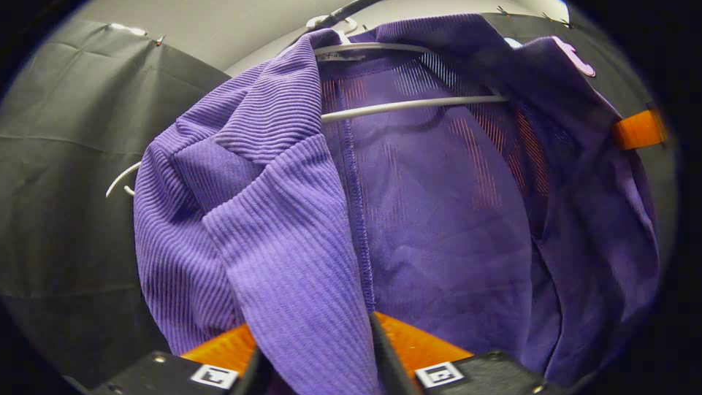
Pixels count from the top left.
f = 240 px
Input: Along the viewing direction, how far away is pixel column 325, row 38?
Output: Around 6.9 inches
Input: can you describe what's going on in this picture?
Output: a purple ribbed garment hangs open on a white hanger in front of dark grey fabric. the gripper's orange fingers and black-and-white markers show at the bottom, with part of the garment hanging down between them. the view is round and wide, with dark corners.
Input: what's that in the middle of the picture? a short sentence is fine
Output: it's a purple ribbed piece of clothing, like a jacket or shirt.
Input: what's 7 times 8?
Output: it's 56
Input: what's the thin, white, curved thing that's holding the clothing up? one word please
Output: hanger
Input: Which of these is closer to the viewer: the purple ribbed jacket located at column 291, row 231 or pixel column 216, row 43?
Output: The purple ribbed jacket located at column 291, row 231
